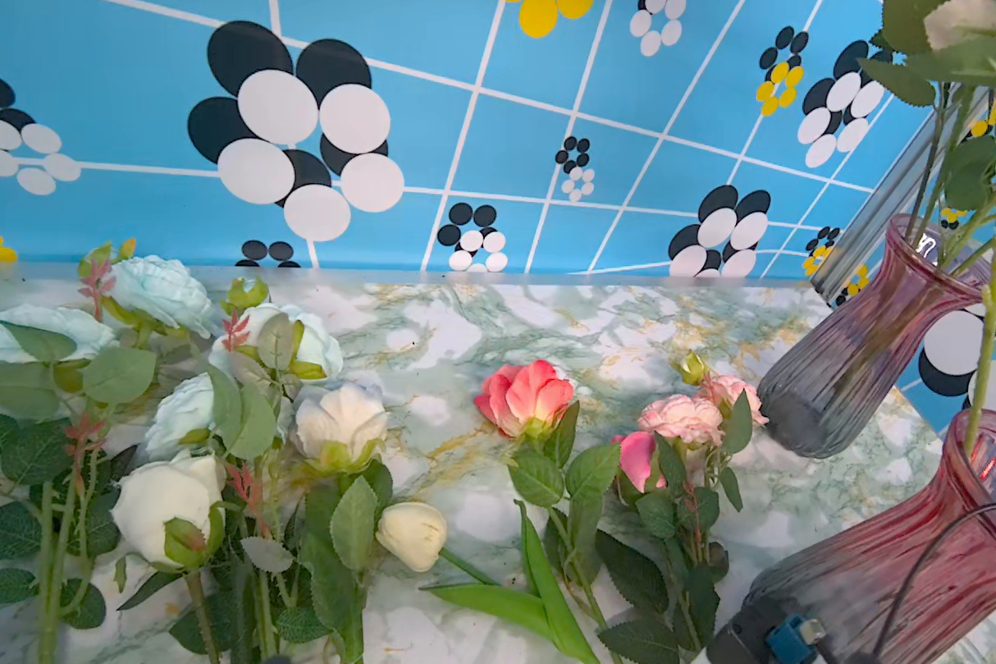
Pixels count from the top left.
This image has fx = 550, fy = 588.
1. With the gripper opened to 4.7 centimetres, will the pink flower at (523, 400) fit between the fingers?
no
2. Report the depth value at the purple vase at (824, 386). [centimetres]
52.4
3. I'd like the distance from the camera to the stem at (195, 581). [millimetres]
308
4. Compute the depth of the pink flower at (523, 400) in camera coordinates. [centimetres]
43.5
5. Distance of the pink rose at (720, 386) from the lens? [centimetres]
51.3
